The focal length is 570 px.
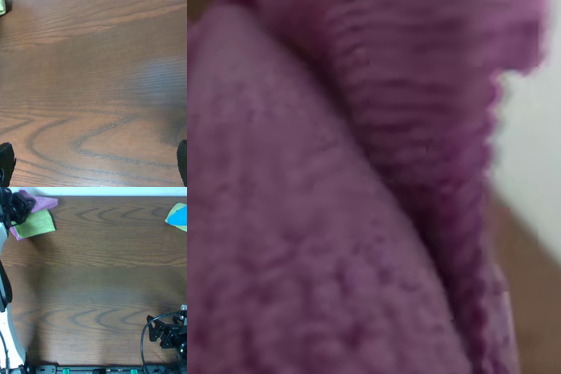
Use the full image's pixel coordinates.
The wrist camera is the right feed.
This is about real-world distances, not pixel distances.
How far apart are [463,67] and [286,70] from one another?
0.100 ft

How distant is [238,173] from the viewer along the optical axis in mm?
75

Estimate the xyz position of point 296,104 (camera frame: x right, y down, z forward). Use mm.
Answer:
(-11, -12, 86)

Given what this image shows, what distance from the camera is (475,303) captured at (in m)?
0.081

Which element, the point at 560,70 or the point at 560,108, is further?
the point at 560,108

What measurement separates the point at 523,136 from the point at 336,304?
313 millimetres

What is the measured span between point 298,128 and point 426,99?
1.9 centimetres

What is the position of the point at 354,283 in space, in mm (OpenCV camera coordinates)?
(-2, 11, 65)

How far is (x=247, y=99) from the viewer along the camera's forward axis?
0.086 meters

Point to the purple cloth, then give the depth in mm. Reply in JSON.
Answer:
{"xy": [303, 228], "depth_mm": 68}

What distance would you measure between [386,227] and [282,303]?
17mm

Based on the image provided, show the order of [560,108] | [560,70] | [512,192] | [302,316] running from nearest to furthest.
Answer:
[302,316] < [560,70] < [560,108] < [512,192]

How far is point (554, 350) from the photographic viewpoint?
46.5 cm

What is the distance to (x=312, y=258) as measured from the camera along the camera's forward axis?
65 millimetres

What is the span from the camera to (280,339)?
2.30 inches

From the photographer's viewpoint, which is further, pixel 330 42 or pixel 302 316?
pixel 330 42

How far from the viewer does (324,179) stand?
75 millimetres

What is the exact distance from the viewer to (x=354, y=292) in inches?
2.51
